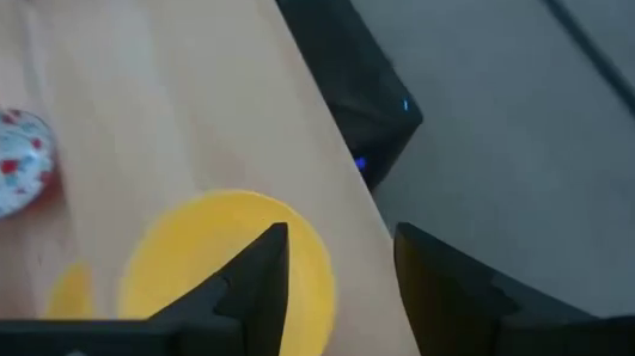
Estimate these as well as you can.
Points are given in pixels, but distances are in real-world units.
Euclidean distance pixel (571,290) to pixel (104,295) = 136.9 cm
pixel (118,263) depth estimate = 25.9 cm
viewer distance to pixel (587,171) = 137.7 cm
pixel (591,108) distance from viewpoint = 147.7 cm
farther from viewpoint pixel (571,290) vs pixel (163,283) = pixel (571,290)
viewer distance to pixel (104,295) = 25.2 cm
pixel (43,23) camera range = 31.7 cm
